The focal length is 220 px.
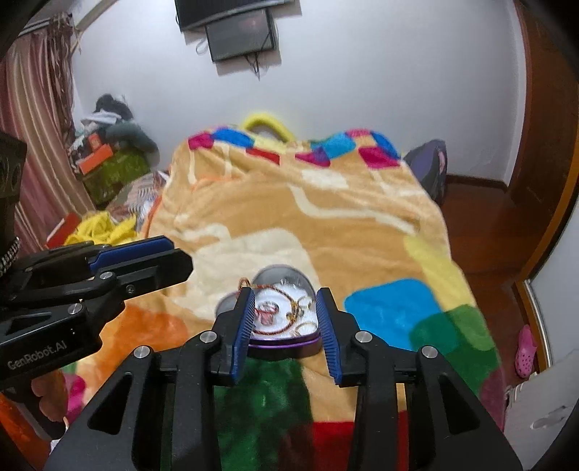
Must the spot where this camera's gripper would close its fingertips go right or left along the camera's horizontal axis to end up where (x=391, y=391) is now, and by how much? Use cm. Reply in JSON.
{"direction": "right", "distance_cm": 3.1}

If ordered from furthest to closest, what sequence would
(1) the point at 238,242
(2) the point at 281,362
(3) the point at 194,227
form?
(3) the point at 194,227, (1) the point at 238,242, (2) the point at 281,362

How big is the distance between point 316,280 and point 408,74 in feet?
4.794

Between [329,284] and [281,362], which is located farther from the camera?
[329,284]

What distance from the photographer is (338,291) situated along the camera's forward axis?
0.772 ft

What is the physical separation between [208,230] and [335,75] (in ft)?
4.179

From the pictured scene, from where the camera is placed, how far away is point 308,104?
3.987ft

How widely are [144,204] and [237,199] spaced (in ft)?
1.853

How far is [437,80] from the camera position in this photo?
887 mm

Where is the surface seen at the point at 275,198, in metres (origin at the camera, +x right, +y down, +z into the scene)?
(-0.010, -0.066, 0.360)

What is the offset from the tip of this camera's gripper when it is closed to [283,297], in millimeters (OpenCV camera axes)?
(0, 23, 98)

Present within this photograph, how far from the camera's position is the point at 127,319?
212mm

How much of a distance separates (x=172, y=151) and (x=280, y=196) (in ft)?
5.236

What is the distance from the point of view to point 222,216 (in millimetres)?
356

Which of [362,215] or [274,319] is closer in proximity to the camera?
[274,319]

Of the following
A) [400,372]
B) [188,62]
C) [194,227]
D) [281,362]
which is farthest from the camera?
[188,62]

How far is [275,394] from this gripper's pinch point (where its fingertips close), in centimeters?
9.9

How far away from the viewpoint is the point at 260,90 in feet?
3.879

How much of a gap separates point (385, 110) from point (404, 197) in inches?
41.06

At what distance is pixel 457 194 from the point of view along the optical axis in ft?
4.134

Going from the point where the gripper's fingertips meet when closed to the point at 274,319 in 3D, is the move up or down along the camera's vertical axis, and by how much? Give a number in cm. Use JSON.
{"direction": "down", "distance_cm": 3.9}

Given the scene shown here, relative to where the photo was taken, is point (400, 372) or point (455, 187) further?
point (455, 187)

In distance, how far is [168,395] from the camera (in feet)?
0.197

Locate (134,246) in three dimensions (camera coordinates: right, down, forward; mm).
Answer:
(-85, 4, 109)

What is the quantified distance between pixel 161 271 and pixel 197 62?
5.231 ft

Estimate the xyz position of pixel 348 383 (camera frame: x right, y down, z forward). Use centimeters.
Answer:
(2.4, 5.1, 6.4)

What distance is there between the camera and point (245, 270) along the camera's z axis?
0.932 feet
